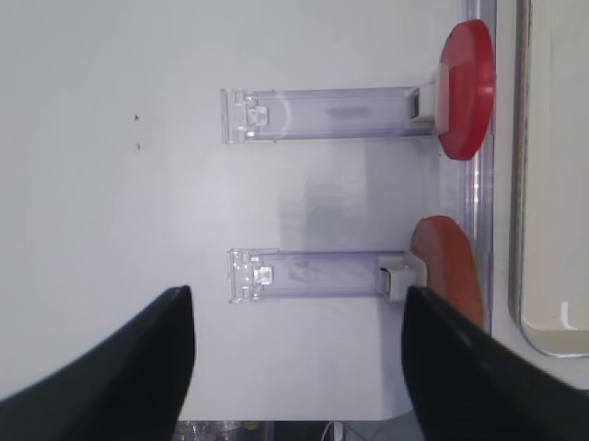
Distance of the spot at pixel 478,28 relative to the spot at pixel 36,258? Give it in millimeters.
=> ~330 mm
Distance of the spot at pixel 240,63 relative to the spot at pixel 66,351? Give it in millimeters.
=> ~247 mm
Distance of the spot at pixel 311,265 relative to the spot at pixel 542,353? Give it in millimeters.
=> ~171 mm
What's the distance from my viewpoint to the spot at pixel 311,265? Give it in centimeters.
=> ~33 cm
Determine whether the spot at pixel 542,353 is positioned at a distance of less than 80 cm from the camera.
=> Yes
